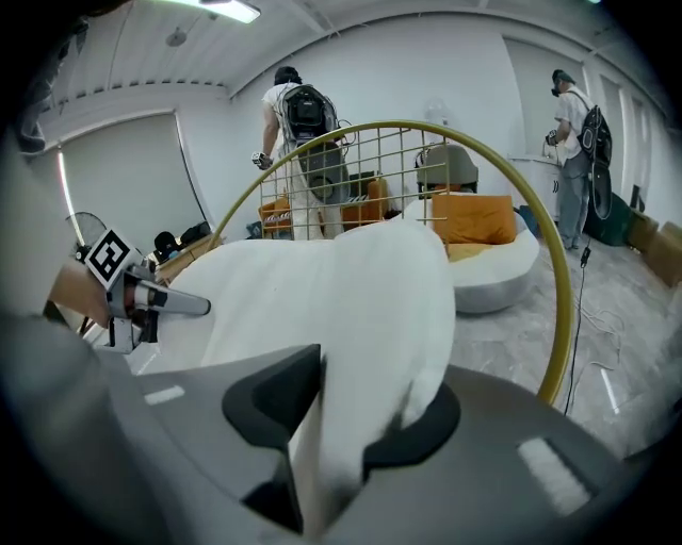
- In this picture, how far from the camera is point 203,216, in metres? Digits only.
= 2.120
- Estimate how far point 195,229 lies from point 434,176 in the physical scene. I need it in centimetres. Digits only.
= 306.5
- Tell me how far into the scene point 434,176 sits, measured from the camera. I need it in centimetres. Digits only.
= 99.7
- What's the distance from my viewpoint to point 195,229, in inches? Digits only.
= 75.6
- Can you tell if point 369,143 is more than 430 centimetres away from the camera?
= no
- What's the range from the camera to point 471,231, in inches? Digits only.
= 31.6
